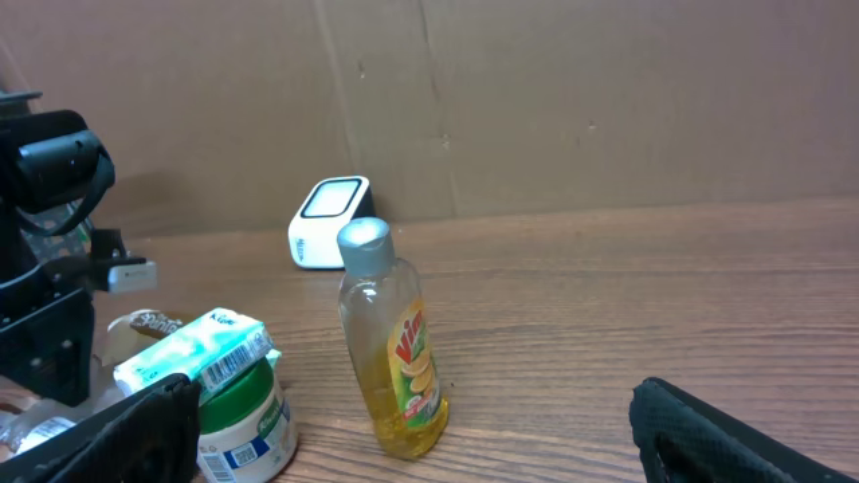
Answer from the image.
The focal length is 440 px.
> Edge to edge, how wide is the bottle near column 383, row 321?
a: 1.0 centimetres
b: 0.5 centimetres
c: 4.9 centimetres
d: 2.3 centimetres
c
